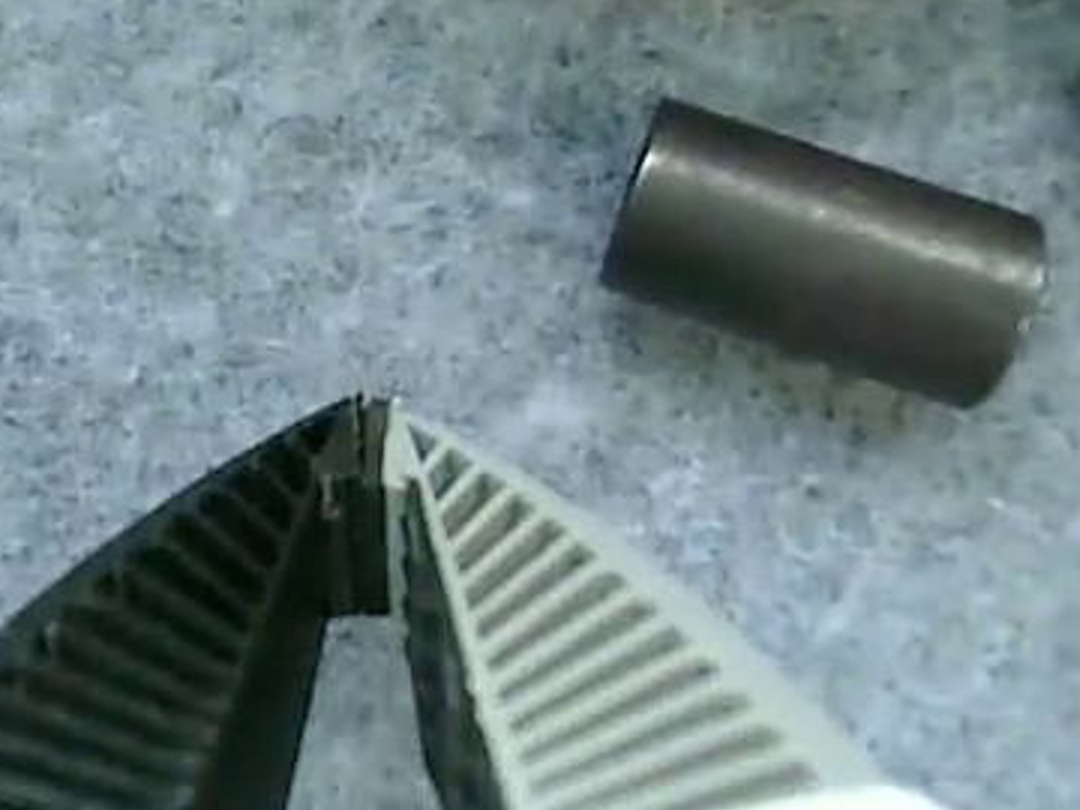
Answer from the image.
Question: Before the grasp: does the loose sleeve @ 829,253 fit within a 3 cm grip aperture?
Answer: yes

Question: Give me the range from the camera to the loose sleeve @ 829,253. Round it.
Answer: about 10 cm

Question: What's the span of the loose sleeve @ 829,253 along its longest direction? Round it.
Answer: about 3 cm

